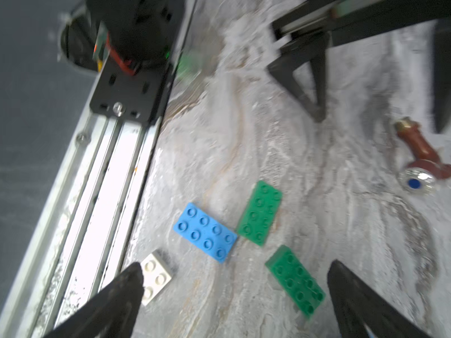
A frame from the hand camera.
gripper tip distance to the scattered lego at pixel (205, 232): 13 cm.
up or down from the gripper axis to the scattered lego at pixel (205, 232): Down.
